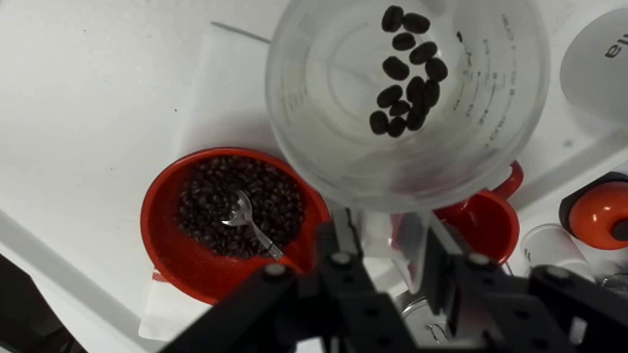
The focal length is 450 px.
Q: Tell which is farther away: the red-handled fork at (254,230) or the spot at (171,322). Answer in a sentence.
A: Out of the red-handled fork at (254,230) and the spot at (171,322), the one further from the camera is the spot at (171,322).
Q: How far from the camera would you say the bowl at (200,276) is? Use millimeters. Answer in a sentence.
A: Seen from the camera, the bowl at (200,276) lies at a depth of 423 mm.
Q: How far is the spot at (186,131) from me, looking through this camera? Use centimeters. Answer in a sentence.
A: The z-distance from the camera to the spot at (186,131) is 39.5 cm.
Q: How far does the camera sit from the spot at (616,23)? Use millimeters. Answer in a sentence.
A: The range from the camera to the spot at (616,23) is 326 mm.
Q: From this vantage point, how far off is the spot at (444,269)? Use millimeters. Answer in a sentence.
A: The distance between the lens and the spot at (444,269) is 131 mm.
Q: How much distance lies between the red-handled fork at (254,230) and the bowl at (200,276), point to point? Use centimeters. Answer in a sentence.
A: distance from the red-handled fork at (254,230) to the bowl at (200,276) is roughly 7.2 cm
